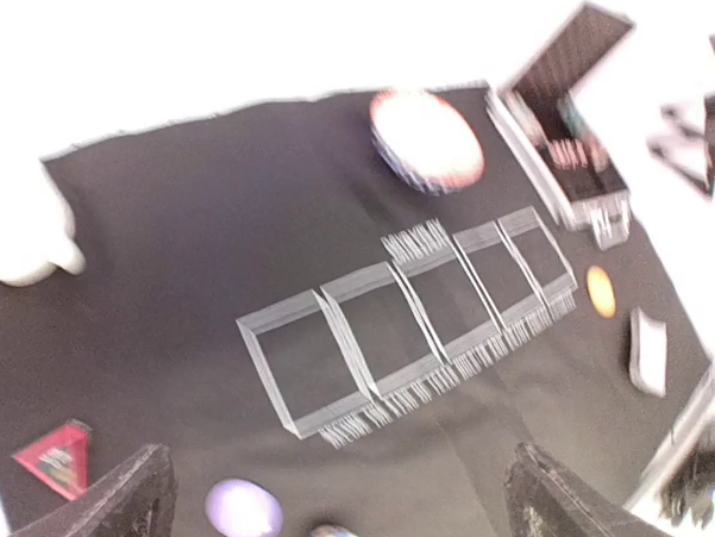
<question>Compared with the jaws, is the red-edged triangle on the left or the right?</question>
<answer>left</answer>
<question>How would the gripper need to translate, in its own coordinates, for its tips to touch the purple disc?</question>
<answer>left by 7.2 centimeters / down by 19.1 centimeters / forward by 9.3 centimeters</answer>
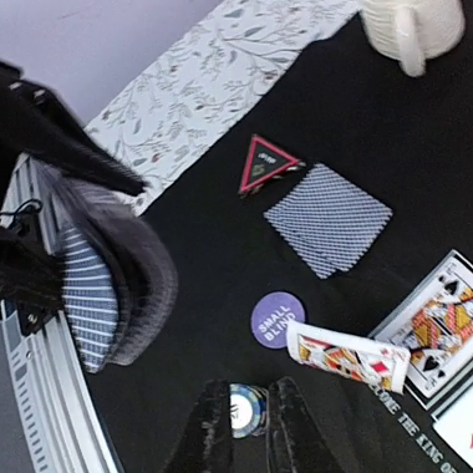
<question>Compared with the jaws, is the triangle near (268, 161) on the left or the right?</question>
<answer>right</answer>
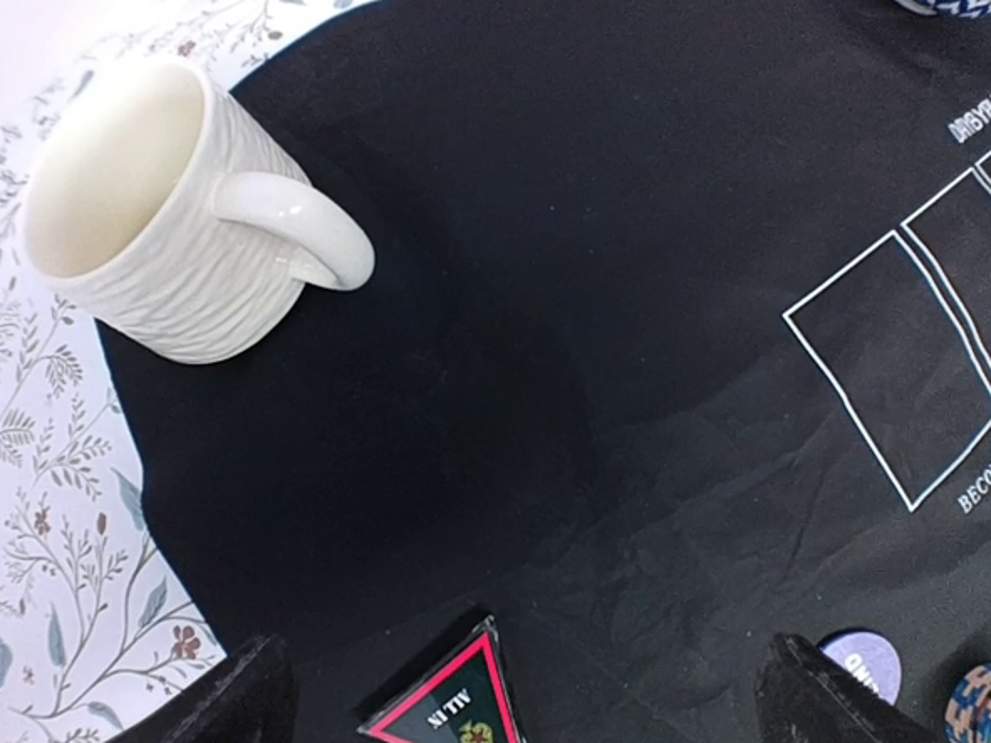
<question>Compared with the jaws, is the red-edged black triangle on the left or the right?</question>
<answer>left</answer>
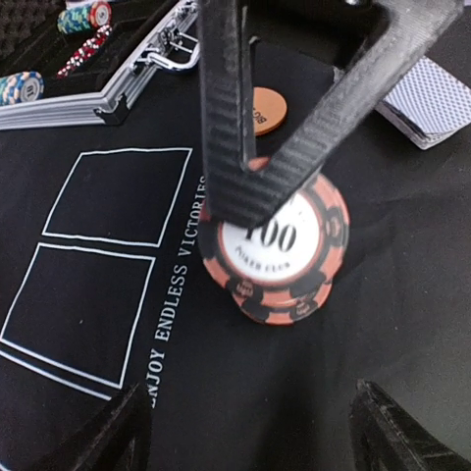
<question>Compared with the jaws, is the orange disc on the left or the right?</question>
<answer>right</answer>
